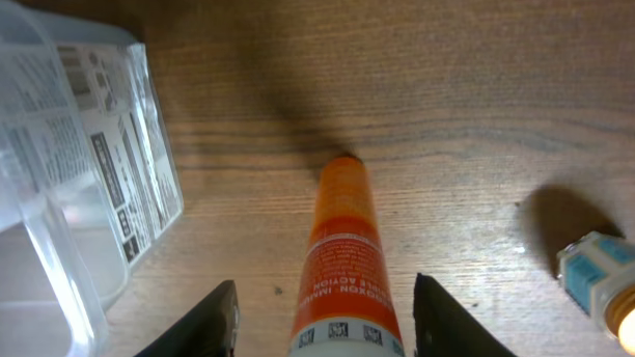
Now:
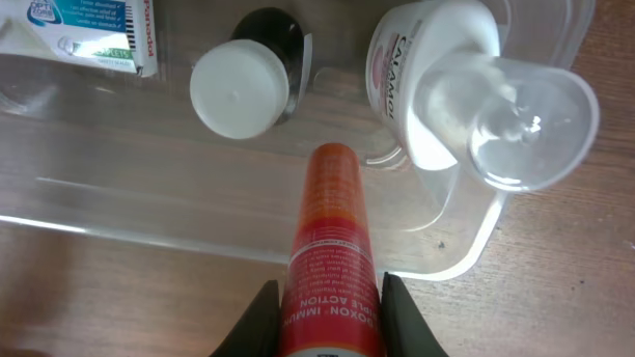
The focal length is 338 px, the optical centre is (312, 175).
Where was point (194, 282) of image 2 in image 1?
out of view
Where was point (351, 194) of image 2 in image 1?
moved
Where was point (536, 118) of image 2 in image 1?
moved
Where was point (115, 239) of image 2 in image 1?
out of view
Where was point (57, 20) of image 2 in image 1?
out of view
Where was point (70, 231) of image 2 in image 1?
out of view
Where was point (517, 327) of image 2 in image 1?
out of view
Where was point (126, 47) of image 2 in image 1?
out of view
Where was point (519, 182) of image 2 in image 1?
moved
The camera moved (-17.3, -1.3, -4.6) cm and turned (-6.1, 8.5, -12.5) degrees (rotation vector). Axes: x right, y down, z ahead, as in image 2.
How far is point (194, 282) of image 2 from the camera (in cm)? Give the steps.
Same point in image 1: out of view, so can't triangulate
Depth ~ 29.4 cm
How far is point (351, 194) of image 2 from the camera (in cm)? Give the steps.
Same point in image 1: it moved, so can't triangulate
Depth ~ 12.5 cm
